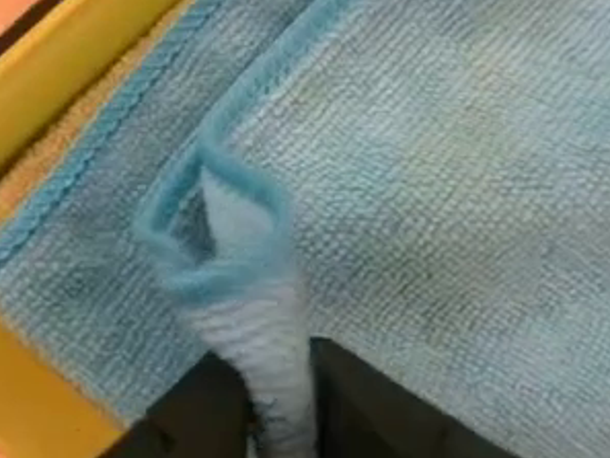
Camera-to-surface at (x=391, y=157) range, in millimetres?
129
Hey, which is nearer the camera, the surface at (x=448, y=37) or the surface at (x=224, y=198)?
surface at (x=224, y=198)
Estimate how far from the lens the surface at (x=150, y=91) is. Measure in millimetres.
121
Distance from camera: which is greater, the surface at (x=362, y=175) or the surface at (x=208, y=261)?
surface at (x=362, y=175)
